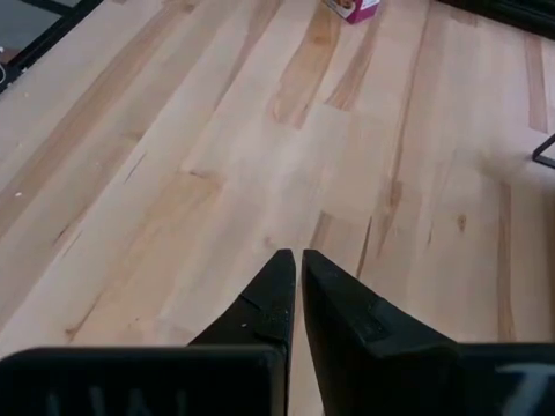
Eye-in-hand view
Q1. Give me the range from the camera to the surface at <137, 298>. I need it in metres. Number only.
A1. 0.271

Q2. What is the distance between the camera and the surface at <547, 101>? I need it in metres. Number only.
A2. 0.465

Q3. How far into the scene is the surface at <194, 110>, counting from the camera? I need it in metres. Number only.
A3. 0.368

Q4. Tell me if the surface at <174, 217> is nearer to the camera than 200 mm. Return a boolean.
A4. False

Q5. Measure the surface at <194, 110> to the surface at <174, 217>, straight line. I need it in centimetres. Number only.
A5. 12.0

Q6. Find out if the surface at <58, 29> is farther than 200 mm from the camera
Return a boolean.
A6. True

